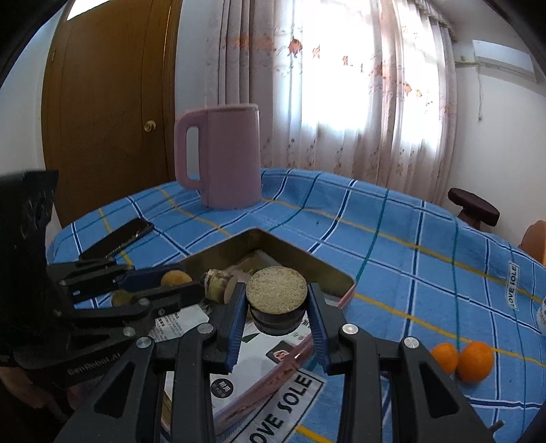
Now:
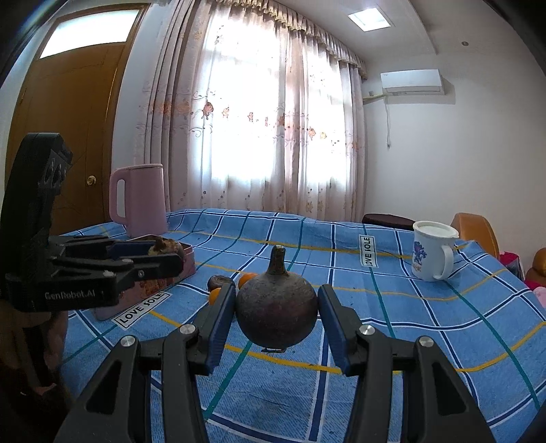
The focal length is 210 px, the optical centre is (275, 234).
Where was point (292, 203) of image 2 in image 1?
[385, 163]
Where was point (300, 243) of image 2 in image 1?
[454, 257]
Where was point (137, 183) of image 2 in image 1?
[218, 130]
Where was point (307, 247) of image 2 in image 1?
[460, 264]
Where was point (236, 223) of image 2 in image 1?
[372, 207]
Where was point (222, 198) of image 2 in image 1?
[312, 148]
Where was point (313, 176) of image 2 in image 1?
[406, 135]
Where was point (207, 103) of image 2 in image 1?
[294, 40]
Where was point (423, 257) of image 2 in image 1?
out of view
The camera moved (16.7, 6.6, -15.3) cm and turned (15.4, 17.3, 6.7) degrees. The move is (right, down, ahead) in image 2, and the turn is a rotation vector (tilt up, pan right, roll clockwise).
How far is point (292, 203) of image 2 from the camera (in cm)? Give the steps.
Match in image 1: (385, 163)
Lens distortion: too large to triangulate
Depth: about 170.6 cm
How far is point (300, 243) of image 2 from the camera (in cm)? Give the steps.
Match in image 1: (454, 257)
Lens distortion: too large to triangulate
Depth: about 47.7 cm
